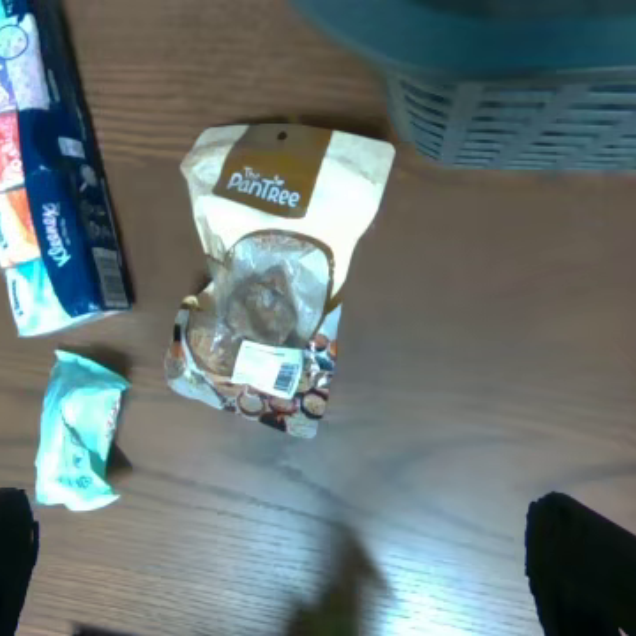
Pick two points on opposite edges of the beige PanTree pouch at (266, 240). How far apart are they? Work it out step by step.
Actual span: about 20.9 cm
Edge pixels: (221, 408), (297, 126)
Apparent span = sqrt((297 - 221)^2 + (408 - 126)^2) = 292 px
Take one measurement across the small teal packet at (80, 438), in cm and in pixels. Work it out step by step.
Actual span: about 11.5 cm
Edge pixels: (73, 509), (88, 360)
Apparent span = sqrt((88 - 73)^2 + (509 - 360)^2) = 150 px
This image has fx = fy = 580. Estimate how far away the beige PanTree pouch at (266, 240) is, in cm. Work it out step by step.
Distance from the camera = focal length * actual span / apparent span = 580 * 20.9 / 292 = 41.5 cm
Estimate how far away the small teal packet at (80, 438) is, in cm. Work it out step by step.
Distance from the camera = focal length * actual span / apparent span = 580 * 11.5 / 150 = 44.5 cm
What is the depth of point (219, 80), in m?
0.450
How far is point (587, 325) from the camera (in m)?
0.401
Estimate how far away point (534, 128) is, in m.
0.261
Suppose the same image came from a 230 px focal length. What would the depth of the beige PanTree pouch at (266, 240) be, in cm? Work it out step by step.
Distance from the camera = focal length * actual span / apparent span = 230 * 20.9 / 292 = 16.5 cm
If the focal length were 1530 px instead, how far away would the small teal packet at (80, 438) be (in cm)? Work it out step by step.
Distance from the camera = focal length * actual span / apparent span = 1530 * 11.5 / 150 = 117.3 cm
